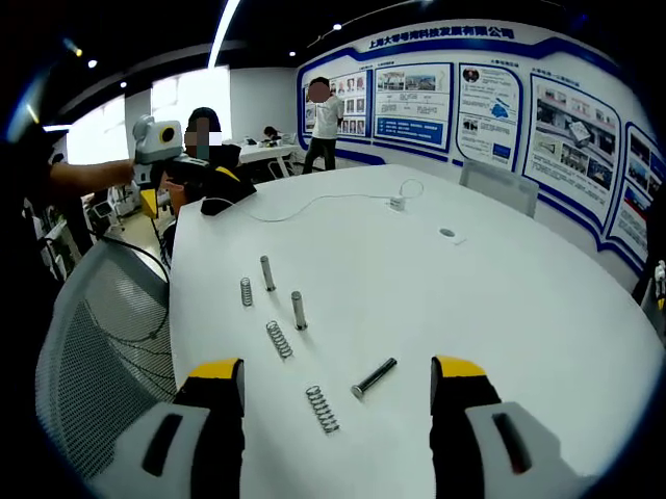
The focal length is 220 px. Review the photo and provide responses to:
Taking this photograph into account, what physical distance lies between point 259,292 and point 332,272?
12.4cm

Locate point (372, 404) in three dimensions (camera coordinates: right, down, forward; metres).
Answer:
(0.036, 0.150, 0.184)

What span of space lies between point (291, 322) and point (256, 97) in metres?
4.907

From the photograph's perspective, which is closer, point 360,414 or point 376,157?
point 360,414

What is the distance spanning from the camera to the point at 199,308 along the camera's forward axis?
28.6cm

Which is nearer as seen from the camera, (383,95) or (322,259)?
(322,259)

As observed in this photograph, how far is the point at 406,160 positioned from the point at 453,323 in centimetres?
265.9

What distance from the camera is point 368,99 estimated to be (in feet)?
8.113

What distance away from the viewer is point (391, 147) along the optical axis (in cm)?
255.6

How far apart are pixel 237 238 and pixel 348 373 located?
0.383m

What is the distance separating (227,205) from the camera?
0.630 meters

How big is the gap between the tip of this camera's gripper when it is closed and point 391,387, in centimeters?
12.1

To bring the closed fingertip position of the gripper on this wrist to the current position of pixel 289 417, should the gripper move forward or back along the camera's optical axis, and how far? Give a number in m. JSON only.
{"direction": "forward", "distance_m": 0.046}

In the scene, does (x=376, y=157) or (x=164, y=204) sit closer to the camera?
(x=164, y=204)

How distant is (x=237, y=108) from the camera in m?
3.346

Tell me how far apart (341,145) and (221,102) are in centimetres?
266.3

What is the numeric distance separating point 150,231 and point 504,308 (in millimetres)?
3502

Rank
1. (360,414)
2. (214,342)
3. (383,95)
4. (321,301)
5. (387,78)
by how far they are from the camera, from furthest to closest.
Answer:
(383,95)
(387,78)
(321,301)
(214,342)
(360,414)

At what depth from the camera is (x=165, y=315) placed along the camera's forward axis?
11.59 inches

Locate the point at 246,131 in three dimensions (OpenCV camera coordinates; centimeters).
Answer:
(-186.2, -258.5, 369.2)

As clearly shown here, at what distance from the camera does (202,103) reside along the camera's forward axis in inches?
113.10

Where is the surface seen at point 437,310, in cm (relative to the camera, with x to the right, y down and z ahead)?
(14.8, 7.8, 29.2)

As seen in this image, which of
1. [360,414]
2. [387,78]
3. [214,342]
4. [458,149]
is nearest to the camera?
[360,414]

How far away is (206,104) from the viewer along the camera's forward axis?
9.639 feet

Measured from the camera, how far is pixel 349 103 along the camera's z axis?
2807 millimetres

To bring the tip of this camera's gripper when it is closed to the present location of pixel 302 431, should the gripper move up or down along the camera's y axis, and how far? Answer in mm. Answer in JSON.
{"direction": "down", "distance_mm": 106}

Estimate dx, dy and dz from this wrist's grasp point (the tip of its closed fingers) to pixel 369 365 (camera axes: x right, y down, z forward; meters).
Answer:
(0.033, 0.061, 0.100)
